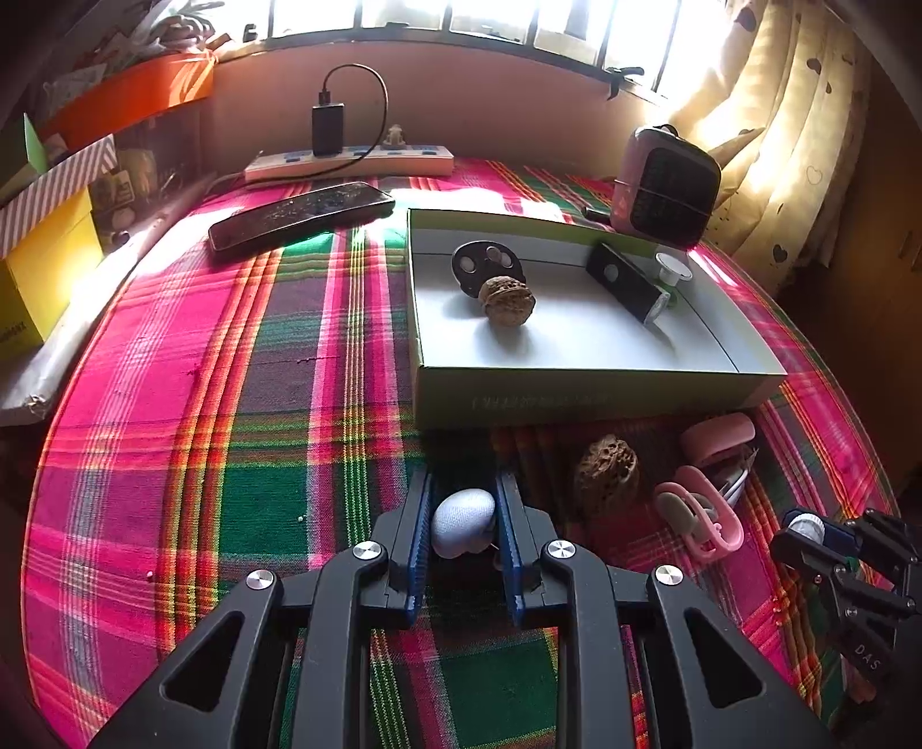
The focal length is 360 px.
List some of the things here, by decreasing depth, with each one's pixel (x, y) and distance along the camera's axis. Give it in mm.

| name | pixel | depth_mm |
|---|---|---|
| white power strip | [408, 160] | 349 |
| black charger adapter | [328, 118] | 299 |
| pink portable heater | [665, 190] | 273 |
| black smartphone | [283, 222] | 232 |
| white round cap | [672, 270] | 223 |
| black smartphone | [643, 298] | 212 |
| black round disc | [473, 263] | 199 |
| green shallow box | [581, 355] | 188 |
| brown walnut | [506, 301] | 175 |

